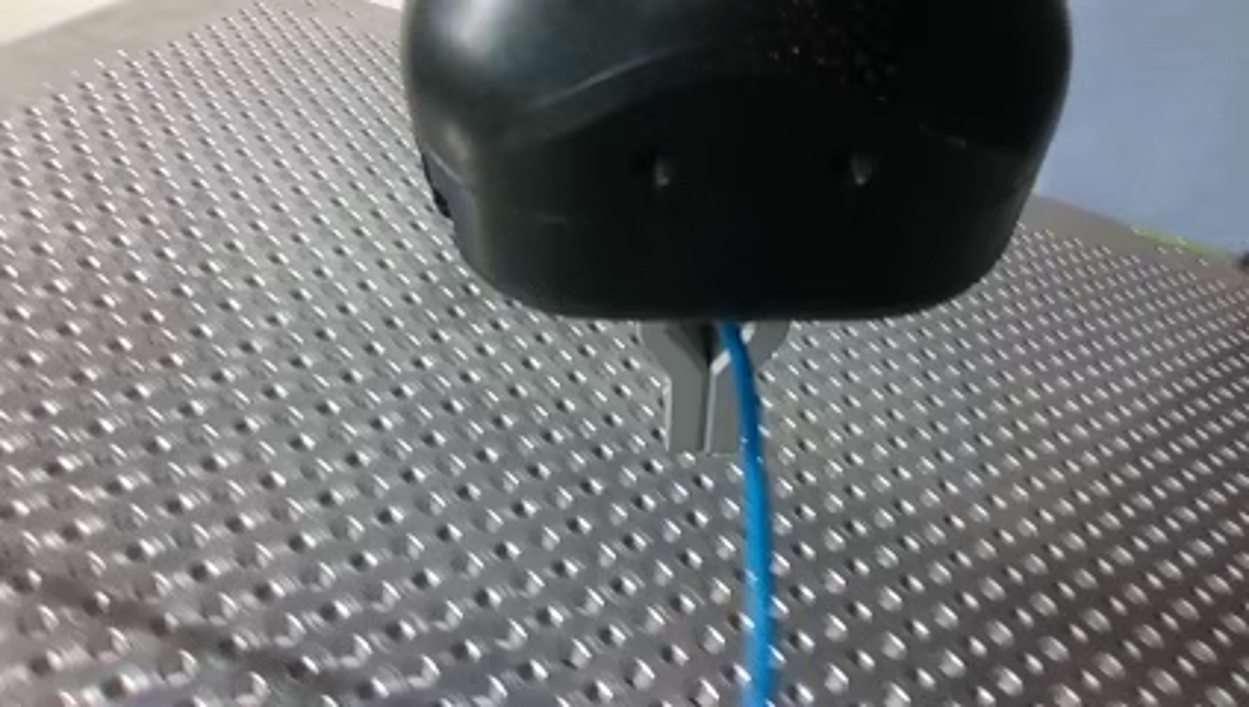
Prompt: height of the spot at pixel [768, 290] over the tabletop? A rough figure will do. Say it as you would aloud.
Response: Nineteen centimetres.

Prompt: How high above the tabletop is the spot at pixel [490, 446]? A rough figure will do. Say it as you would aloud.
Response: Zero centimetres.

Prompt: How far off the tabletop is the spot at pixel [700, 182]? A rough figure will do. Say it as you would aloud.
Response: Twenty centimetres.

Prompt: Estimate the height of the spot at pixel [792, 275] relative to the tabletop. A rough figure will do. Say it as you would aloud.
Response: Nineteen centimetres.

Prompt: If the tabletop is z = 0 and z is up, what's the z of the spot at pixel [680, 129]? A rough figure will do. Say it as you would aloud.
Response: Twenty centimetres.

